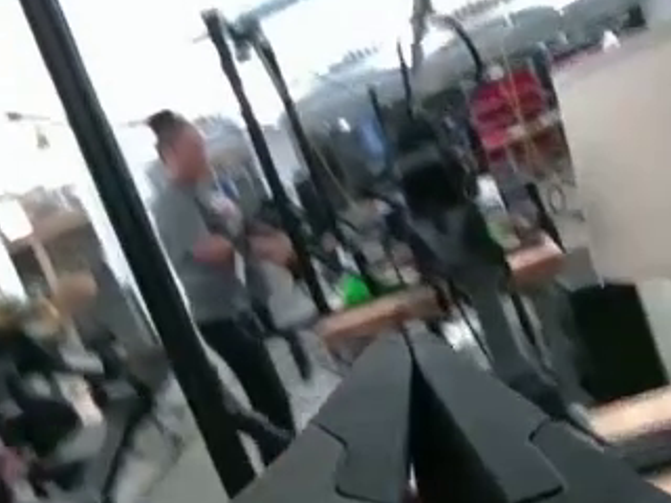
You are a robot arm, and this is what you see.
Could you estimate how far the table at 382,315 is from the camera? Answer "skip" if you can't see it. Roughly 2.08 m.
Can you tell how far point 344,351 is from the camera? Around 2.10 m.
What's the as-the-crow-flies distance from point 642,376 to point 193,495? 2.13 m
